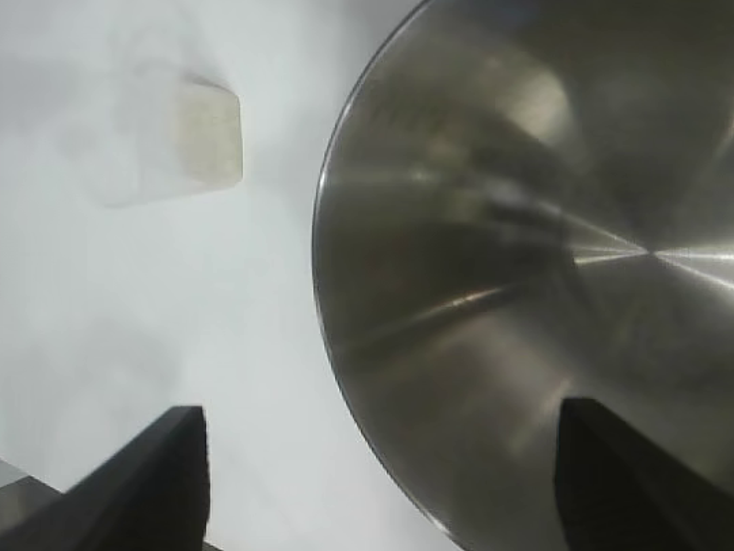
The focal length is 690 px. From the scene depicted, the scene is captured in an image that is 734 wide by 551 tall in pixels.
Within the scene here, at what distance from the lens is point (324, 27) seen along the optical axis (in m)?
0.309

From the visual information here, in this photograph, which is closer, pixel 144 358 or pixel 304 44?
pixel 304 44

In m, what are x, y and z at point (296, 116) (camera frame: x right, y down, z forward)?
(-0.033, -0.075, 0.325)

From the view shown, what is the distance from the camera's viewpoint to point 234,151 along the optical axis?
352 millimetres

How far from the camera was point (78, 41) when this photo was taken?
0.418 metres

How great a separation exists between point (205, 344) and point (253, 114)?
0.460 feet

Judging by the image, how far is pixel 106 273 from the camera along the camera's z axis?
448 millimetres

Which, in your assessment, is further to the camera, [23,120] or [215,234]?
[23,120]

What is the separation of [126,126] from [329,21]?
6.04 inches

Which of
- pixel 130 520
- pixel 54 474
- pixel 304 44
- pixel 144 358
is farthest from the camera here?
pixel 54 474

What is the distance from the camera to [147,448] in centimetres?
10.1

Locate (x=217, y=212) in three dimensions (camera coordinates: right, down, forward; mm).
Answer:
(-83, -35, 386)

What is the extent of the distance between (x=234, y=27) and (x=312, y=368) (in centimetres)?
17.4

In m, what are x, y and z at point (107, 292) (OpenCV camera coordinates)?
(-0.167, 0.011, 0.451)

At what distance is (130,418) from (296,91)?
0.251 meters

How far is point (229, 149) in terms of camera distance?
0.353 meters

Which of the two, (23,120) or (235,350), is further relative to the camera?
(23,120)

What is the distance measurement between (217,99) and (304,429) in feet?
0.578

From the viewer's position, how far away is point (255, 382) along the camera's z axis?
0.386 m

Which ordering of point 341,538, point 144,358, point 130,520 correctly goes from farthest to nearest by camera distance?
point 144,358 → point 341,538 → point 130,520

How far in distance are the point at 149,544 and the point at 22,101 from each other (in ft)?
1.467

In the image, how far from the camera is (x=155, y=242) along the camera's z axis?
0.418m

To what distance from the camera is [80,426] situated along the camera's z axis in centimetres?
48.3
